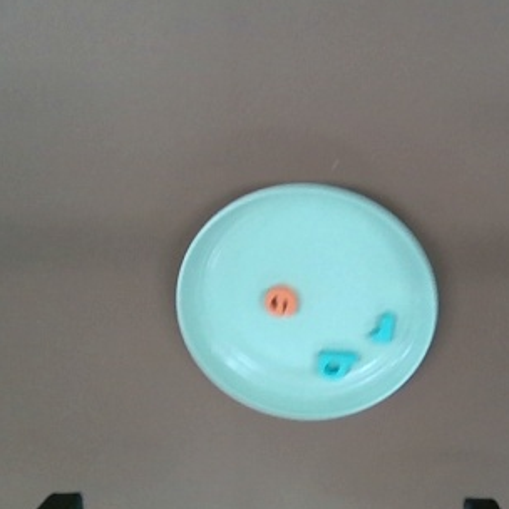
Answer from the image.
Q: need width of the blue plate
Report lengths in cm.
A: Somewhere near 20.1 cm.
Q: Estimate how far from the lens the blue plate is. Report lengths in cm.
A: Approximately 51.1 cm.
